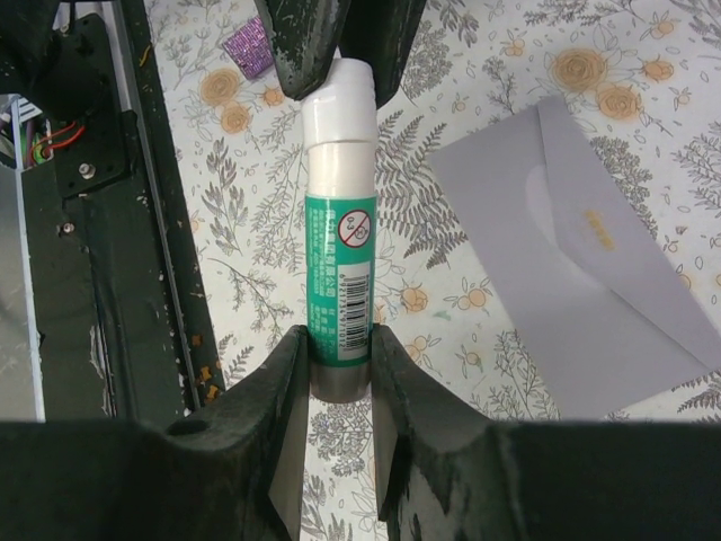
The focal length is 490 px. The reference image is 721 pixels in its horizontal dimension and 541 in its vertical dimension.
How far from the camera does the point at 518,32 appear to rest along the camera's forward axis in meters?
0.40

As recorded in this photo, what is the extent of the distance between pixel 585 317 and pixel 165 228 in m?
0.34

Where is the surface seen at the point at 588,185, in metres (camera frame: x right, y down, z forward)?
(0.163, -0.061, 0.354)

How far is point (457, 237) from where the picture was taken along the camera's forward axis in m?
0.36

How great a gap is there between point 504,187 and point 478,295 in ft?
0.28

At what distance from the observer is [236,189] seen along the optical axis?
16.04 inches

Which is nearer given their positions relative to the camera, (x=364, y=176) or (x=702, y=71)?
(x=364, y=176)

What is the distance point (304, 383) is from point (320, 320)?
0.69 inches

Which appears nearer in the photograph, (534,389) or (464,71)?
(534,389)

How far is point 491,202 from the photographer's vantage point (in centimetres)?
36.4

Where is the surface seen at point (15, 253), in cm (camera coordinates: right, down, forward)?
(-31.5, -1.6, 42.9)

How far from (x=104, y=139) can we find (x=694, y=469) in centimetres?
49.9

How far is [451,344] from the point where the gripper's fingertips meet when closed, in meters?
0.21

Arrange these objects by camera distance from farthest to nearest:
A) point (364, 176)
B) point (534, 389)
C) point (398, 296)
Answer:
point (398, 296), point (534, 389), point (364, 176)

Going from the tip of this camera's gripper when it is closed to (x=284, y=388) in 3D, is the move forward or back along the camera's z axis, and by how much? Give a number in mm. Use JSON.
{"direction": "back", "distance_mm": 55}

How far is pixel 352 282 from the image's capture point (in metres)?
0.13

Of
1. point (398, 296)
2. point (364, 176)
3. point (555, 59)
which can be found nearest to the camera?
point (364, 176)

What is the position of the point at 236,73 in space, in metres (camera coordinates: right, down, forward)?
(-0.114, -0.180, 0.442)

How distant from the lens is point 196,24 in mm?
468

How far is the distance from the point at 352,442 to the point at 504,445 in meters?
0.31

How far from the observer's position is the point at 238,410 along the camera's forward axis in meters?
0.08

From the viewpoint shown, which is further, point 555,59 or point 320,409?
point 555,59

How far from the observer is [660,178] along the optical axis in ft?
1.14

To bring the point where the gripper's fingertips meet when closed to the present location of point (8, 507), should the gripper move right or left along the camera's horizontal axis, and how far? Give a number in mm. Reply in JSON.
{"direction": "left", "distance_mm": 16}

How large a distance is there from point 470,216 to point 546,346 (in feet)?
0.35

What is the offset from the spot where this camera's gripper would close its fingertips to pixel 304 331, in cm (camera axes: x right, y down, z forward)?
(-0.9, -0.3, -1.3)

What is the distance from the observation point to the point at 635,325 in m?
0.32
